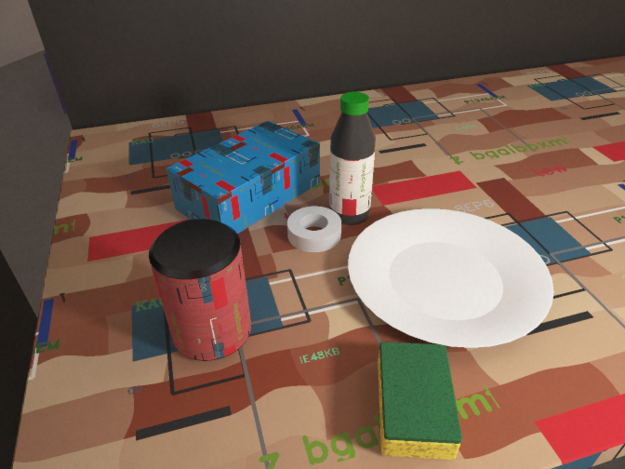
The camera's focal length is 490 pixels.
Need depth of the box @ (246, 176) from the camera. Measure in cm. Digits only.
57.1

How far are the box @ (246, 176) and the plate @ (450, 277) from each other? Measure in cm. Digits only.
25.4

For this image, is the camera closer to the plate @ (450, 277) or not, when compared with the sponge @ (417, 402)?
no

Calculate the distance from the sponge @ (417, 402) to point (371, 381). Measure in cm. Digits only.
5.8

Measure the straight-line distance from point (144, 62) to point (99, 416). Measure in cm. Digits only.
62.0

